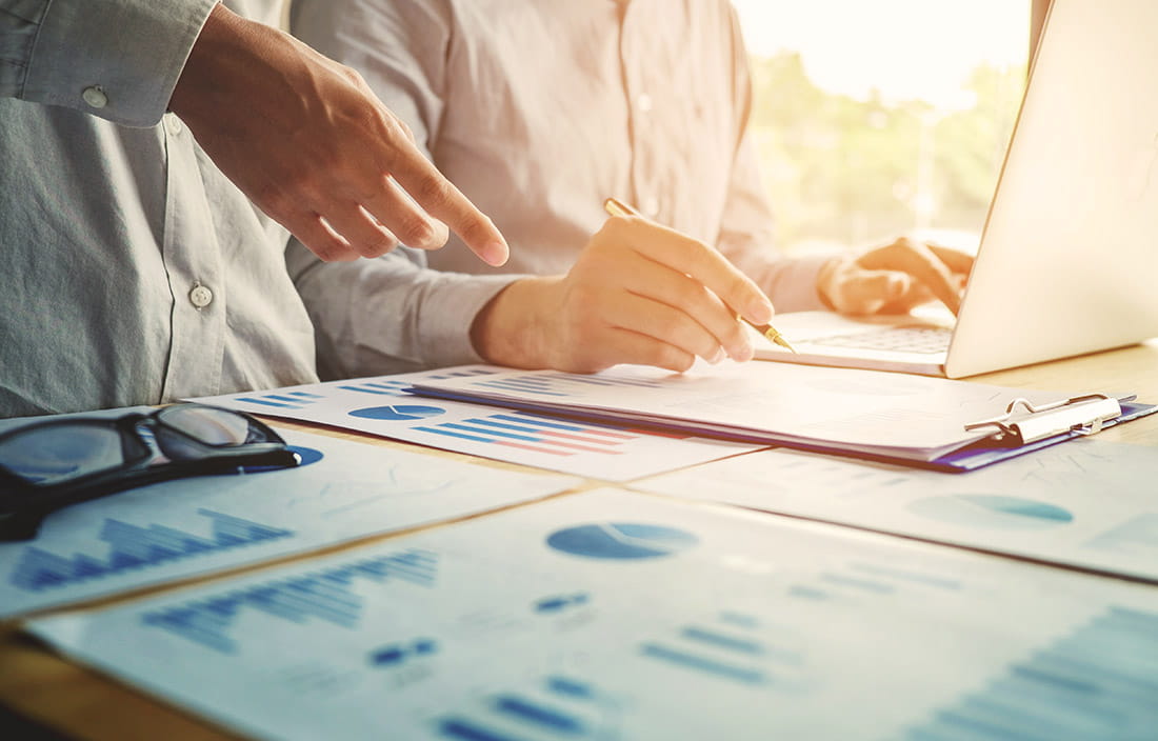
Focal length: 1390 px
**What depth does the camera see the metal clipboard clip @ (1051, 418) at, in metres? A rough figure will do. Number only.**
0.52

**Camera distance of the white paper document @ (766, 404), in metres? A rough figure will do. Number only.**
0.58

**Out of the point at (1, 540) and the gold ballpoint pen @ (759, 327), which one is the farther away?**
gold ballpoint pen @ (759, 327)

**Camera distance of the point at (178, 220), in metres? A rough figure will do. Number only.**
0.69

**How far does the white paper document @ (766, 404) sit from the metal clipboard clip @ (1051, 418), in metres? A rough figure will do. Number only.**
0.11

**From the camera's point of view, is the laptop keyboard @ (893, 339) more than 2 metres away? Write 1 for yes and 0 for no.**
0

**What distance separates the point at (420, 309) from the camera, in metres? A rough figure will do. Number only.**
0.76

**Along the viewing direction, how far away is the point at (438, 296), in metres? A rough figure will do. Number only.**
0.76

